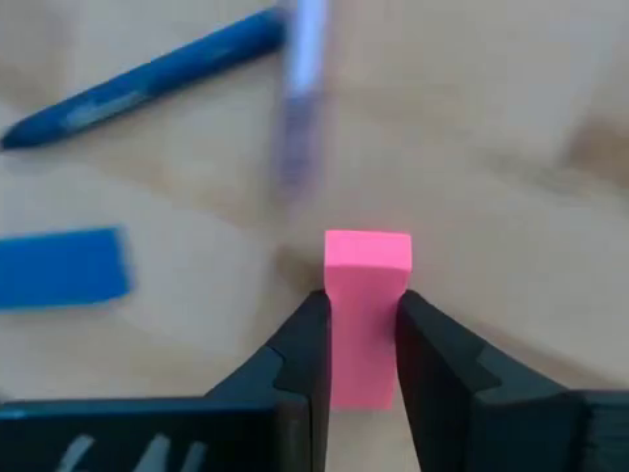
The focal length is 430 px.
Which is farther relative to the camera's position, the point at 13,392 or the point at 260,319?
the point at 13,392

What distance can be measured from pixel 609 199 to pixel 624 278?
20 mm

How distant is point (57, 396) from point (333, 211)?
0.115 metres

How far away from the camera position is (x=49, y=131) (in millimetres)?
113

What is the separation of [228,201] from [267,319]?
1.38 inches

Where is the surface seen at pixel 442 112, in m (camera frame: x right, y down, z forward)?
(0.030, -0.029, 0.098)

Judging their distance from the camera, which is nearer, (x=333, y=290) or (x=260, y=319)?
(x=333, y=290)

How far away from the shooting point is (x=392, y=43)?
96mm

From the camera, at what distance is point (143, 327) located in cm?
12.9

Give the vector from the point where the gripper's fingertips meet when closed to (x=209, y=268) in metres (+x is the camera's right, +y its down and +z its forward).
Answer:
(-0.043, -0.010, 0.011)

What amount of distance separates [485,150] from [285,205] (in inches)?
2.00

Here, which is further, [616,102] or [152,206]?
[152,206]

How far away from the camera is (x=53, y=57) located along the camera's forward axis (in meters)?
0.112

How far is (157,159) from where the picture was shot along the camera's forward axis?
0.114m

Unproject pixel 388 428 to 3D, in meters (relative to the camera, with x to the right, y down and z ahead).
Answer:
(0.022, 0.056, 0.123)

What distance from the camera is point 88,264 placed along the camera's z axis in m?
0.125

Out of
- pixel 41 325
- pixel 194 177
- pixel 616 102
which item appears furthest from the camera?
pixel 41 325

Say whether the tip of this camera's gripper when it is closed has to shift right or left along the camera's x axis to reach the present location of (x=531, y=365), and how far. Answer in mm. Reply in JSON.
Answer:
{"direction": "right", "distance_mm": 44}

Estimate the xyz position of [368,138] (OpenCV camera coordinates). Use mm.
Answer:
(13, -24, 102)

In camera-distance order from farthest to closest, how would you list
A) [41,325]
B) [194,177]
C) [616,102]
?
[41,325], [194,177], [616,102]

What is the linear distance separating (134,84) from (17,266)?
68 millimetres

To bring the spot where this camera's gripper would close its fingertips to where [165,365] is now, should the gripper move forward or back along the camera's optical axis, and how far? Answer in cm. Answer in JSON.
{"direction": "forward", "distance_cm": 2.3}

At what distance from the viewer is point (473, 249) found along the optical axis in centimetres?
10.5

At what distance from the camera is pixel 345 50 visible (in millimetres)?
98

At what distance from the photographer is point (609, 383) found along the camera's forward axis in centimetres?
10.7

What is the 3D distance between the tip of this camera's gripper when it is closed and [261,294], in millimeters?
30

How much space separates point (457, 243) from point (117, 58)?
98 mm
